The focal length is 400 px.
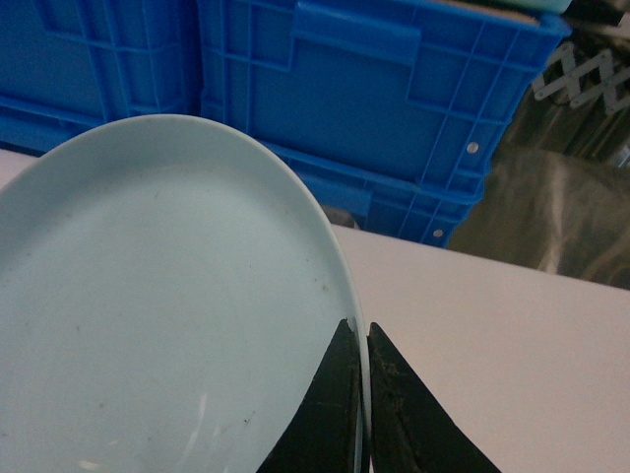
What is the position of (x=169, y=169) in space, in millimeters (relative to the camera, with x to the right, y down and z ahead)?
(-54, -27, 141)

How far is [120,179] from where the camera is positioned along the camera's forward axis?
14.6 centimetres

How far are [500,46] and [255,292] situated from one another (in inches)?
11.94

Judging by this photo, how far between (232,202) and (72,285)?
6.8cm

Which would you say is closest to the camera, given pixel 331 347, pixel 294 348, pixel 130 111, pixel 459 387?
pixel 331 347

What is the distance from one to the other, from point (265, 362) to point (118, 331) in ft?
0.181

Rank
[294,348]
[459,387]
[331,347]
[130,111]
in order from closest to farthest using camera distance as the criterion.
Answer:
[331,347], [294,348], [459,387], [130,111]

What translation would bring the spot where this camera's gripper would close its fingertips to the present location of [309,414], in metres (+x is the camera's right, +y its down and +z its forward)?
(-0.011, 0.007, -0.033)

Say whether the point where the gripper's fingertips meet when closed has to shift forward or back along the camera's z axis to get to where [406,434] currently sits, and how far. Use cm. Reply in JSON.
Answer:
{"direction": "back", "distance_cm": 3.6}

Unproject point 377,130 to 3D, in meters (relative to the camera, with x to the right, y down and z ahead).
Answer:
(0.054, -0.110, 0.379)

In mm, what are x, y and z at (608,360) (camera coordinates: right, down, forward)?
(252, 100, 343)

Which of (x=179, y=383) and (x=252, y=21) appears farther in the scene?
(x=252, y=21)

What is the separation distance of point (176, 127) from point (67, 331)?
3.16 inches

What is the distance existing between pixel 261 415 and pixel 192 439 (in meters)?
0.022

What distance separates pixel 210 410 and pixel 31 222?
0.326 feet

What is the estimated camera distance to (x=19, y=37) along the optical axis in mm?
353

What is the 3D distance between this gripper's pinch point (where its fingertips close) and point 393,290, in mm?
267

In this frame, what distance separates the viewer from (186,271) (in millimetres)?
132

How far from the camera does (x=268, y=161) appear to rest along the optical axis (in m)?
0.113

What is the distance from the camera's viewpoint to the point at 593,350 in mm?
348

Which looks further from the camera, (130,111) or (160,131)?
(130,111)

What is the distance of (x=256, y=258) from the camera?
123 millimetres

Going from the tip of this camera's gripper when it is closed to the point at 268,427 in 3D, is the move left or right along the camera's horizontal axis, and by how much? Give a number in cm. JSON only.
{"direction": "left", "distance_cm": 2.3}

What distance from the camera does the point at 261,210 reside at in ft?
0.411

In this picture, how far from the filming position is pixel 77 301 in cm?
14.0

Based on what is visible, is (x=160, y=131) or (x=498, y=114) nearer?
(x=160, y=131)

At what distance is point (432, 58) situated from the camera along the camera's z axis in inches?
12.81
